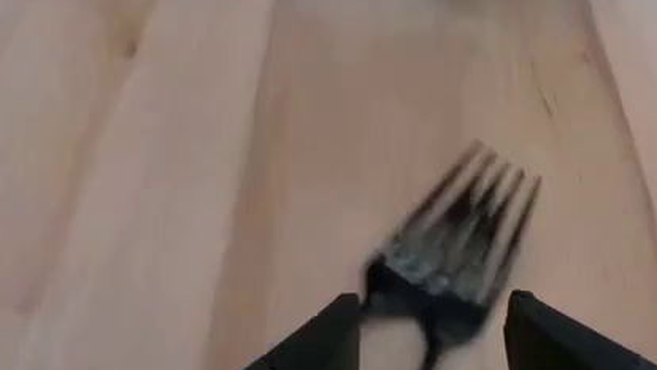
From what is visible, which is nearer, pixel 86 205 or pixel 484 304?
pixel 484 304

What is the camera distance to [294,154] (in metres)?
0.174

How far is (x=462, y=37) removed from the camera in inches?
8.28

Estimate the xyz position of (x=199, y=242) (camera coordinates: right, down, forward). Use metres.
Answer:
(-0.037, 0.017, 0.156)

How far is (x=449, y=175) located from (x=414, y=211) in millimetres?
20

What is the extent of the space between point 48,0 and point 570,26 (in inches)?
8.33

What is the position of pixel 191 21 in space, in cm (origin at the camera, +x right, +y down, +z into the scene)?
(-5.2, -6.3, 21.2)

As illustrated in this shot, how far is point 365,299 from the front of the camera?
142mm

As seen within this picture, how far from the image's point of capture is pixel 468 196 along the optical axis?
16.4cm

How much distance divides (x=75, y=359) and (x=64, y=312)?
0.014 m

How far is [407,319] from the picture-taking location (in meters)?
0.140

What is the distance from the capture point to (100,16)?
8.38 inches

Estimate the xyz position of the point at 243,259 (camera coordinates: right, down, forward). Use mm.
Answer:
(-24, 22, 152)

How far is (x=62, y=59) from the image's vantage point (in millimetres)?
199

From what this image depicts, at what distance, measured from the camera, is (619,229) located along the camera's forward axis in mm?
157

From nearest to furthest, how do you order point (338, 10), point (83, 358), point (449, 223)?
point (83, 358) → point (449, 223) → point (338, 10)

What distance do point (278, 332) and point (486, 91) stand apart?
0.118m

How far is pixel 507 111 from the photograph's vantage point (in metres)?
0.187

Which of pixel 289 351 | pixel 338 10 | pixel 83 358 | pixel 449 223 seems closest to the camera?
pixel 289 351

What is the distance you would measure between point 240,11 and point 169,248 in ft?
0.352

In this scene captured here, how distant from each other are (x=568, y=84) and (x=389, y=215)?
3.80 inches

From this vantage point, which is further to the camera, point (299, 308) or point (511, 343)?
point (299, 308)

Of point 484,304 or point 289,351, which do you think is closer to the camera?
point 289,351
